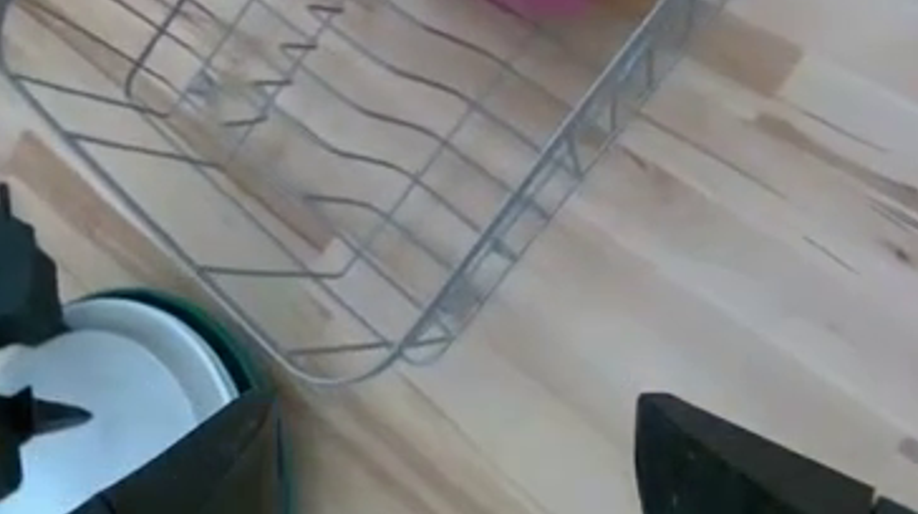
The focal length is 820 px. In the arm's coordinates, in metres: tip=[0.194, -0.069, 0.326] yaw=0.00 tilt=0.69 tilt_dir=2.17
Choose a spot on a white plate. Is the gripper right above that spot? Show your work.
White plate: pixel (129, 366)
Spot straight below the gripper: (684, 444)
Gap right in the image ≈ -0.313 m
Gap up in the image ≈ 0.045 m
Image right, in the arm's axes = (cos(yaw), sin(yaw)) = (cos(0.00), sin(0.00)) = (1.000, 0.000)
Image up, in the arm's axes = (-sin(yaw), cos(yaw)) = (0.000, 1.000)
Move = gap right · image right + gap up · image up = -0.313 · (1.000, 0.000) + 0.045 · (0.000, 1.000) = (-0.313, 0.045) m
Goal = tip + move = (0.194, -0.069) + (-0.313, 0.045) = (-0.119, -0.024) m
Distance to move = √((-0.313)² + 0.045²) = 0.316 m
Lined up (within 0.02 m)? 0.316 ≥ 0.02, so no
